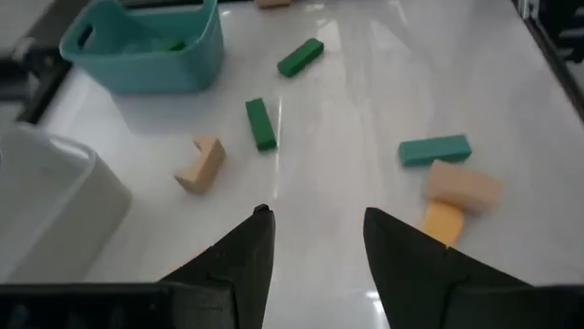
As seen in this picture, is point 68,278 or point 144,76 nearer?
point 68,278

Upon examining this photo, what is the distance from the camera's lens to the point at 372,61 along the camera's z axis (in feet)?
1.44

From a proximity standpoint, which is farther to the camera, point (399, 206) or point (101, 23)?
point (101, 23)

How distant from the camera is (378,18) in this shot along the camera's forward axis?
0.49 m

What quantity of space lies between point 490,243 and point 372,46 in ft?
1.01

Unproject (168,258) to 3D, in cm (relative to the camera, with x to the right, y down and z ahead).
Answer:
(-13.2, 10.0, 32.6)

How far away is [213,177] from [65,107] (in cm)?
28.8

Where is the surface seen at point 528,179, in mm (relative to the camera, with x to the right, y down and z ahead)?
(251, 16, 324)

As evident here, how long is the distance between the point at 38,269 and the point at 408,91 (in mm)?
447

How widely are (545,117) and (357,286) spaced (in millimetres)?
300

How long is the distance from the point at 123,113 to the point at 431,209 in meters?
0.42

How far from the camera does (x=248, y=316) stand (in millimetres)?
67

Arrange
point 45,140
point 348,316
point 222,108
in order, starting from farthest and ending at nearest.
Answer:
1. point 222,108
2. point 45,140
3. point 348,316

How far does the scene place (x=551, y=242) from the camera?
0.952ft

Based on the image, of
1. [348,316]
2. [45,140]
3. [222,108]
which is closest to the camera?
[348,316]

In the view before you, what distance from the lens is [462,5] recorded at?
48.0 cm

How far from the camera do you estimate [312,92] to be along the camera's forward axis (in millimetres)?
423

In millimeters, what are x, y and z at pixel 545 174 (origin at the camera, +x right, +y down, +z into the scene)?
(270, 11, 324)

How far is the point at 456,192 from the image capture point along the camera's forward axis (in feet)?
0.96

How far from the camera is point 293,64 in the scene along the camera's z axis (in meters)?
0.44

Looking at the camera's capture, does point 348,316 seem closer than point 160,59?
Yes

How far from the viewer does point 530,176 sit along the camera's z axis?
0.33 metres

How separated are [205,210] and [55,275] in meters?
0.15
